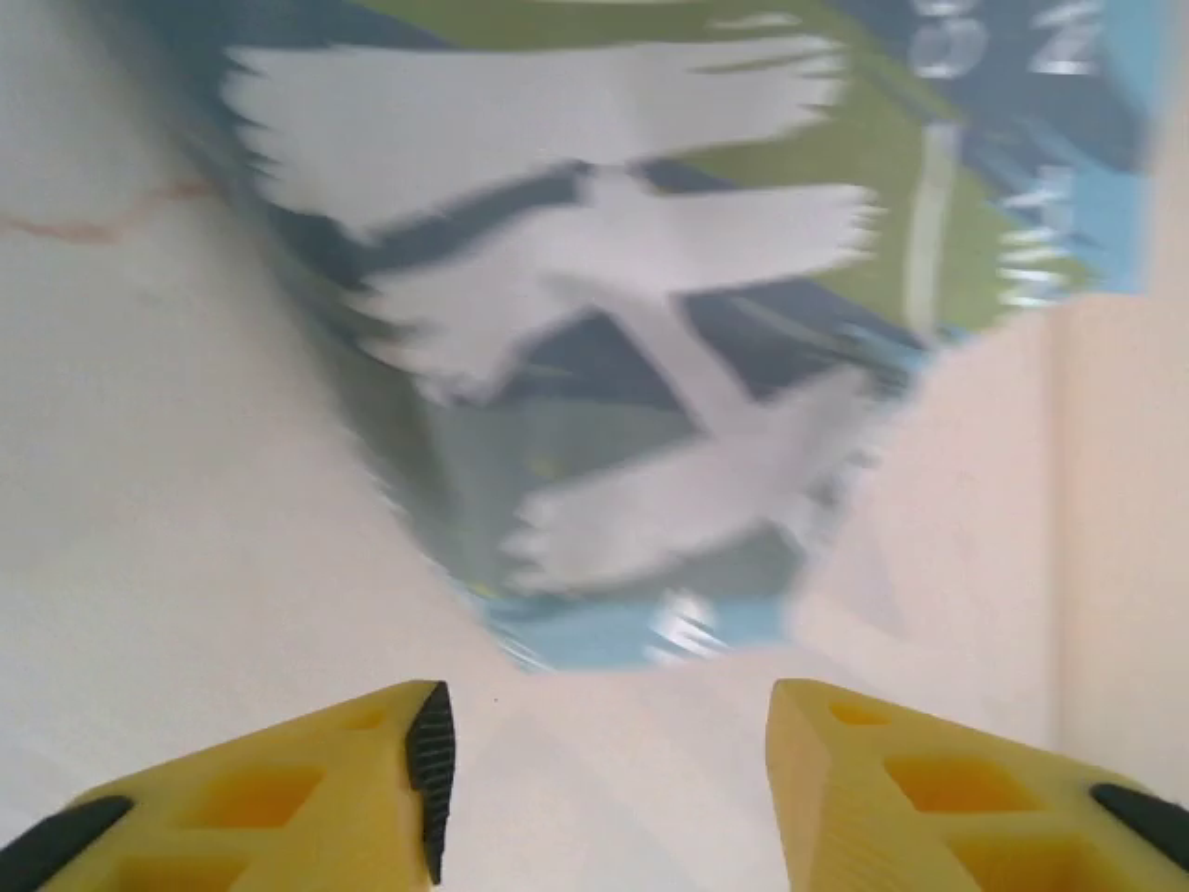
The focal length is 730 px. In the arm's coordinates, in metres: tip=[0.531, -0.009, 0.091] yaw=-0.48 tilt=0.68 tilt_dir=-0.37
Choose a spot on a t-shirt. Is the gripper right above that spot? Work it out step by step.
T-shirt: pixel (614, 372)
Spot straight below the gripper: (382, 522)
Offset right in the image ≈ 0.033 m
Offset up in the image ≈ 0.031 m
Image right, in the arm's axes = (cos(yaw), sin(yaw)) = (cos(-0.48), sin(-0.48)) = (0.887, -0.462)
Image up, in the arm's axes = (-sin(yaw), cos(yaw)) = (0.462, 0.887)
Move = offset right * image right + offset up * image up = 0.033 * (0.887, -0.462) + 0.031 * (0.462, 0.887) = (0.044, 0.012) m
Goal = tip + move = (0.531, -0.009) + (0.044, 0.012) = (0.575, 0.003) m
Distance to move = sqrt(0.044^2 + 0.012^2) = 0.046 m
Lined up (within 0.02 m)? 0.046 >= 0.02, so no
